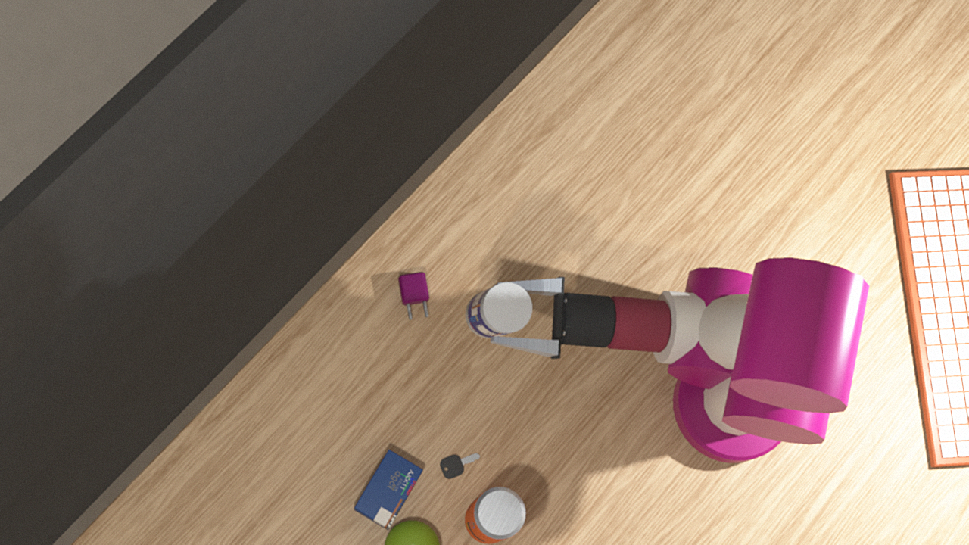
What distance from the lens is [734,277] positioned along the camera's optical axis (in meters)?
1.381

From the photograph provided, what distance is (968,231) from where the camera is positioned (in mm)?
1575

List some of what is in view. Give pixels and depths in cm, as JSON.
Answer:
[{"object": "charger", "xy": [414, 291], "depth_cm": 148.9}, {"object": "box", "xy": [388, 490], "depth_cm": 141.4}]

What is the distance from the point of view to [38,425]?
5.362 feet

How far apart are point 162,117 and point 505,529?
1.744 feet

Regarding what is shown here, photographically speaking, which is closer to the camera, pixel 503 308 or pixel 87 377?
pixel 503 308

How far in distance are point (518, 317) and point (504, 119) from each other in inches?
13.88

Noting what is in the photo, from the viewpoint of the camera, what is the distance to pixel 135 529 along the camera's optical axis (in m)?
1.417

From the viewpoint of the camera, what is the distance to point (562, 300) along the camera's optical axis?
1.373 metres

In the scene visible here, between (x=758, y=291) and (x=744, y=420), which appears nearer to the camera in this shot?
(x=758, y=291)

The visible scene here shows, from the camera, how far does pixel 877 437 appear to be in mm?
1518

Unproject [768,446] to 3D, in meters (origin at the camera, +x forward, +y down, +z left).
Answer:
(1.467, 0.197, -0.321)

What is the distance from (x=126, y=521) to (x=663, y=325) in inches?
24.45

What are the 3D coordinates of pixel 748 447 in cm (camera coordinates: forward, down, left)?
(146.5, 19.8, -29.8)

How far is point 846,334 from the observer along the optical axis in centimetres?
111.8

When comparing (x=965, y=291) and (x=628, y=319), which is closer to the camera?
(x=628, y=319)

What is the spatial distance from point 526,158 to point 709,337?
360mm

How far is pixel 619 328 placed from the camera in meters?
1.364
